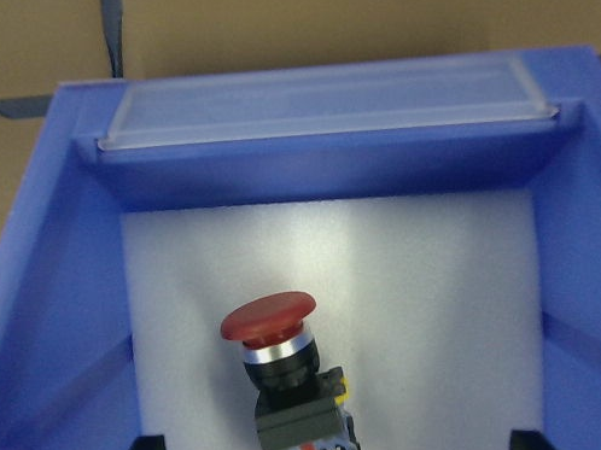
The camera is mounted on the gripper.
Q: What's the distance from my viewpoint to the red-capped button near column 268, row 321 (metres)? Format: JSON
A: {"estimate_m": 0.207}
